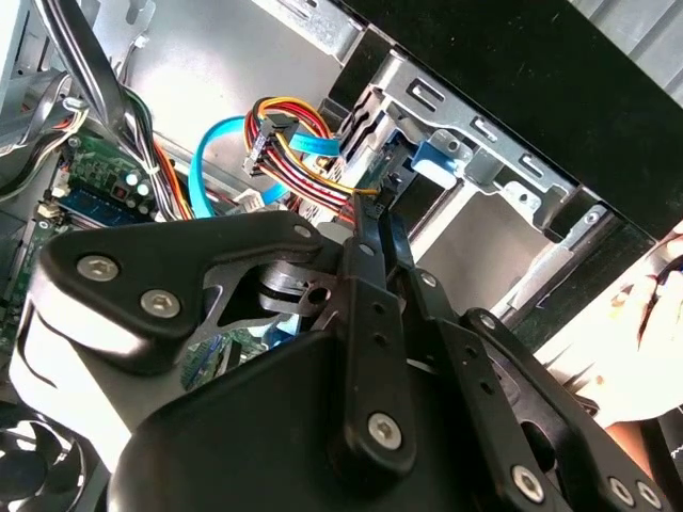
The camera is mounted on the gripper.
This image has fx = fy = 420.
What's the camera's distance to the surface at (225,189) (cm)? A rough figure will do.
Around 32 centimetres

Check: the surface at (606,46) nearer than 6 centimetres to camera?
No

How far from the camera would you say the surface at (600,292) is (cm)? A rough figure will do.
Around 16 centimetres

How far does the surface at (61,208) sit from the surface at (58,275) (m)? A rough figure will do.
Around 0.27 metres

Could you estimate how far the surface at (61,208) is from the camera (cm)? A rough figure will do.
Around 29 centimetres

